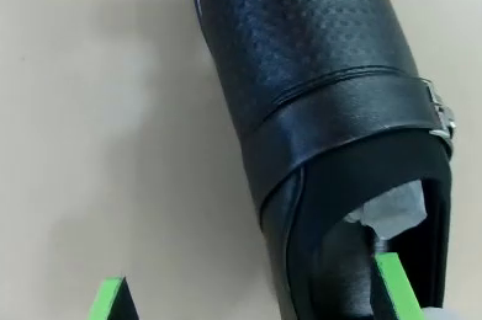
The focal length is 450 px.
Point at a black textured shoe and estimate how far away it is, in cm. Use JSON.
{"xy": [344, 132], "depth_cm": 13.9}
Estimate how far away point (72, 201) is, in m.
0.210
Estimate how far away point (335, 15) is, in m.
0.153
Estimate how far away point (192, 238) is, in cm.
22.6
